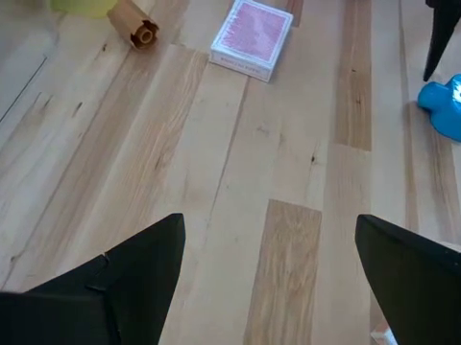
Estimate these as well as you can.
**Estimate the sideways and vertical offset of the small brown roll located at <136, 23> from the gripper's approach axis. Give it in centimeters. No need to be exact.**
left 11, then up 9

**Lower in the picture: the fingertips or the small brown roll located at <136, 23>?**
the fingertips

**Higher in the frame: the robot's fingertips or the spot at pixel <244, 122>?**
the spot at pixel <244, 122>

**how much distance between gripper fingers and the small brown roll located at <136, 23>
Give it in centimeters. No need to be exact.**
27

